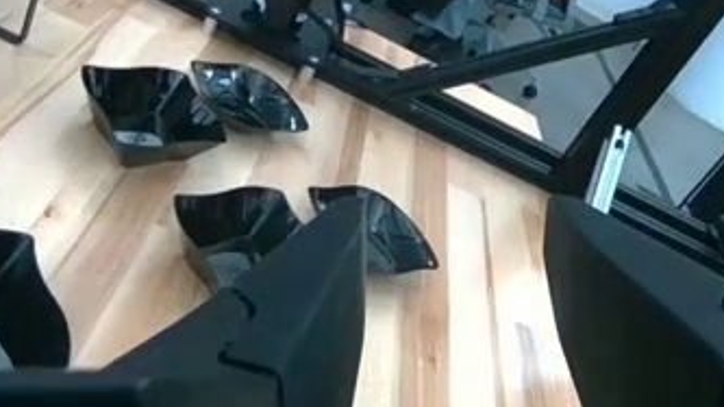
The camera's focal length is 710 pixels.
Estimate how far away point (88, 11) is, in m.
0.627
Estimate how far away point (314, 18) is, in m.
0.726
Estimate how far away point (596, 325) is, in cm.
8.6
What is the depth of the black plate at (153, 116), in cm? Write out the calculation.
Actual size ~ 8.1 cm
Edges: (94, 118), (202, 103)
Size in the image = sqrt((202 - 94)**2 + (118 - 103)**2) = 109 px
Depth = focal length * actual size / size in the image = 710 * 8.1 / 109 = 52.8 cm
